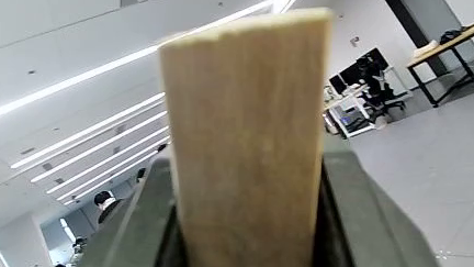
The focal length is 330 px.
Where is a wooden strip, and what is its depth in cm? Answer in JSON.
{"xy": [243, 80], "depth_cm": 5.5}
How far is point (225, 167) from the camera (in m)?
0.058
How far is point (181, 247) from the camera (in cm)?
6.3
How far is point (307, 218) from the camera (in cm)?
6.3
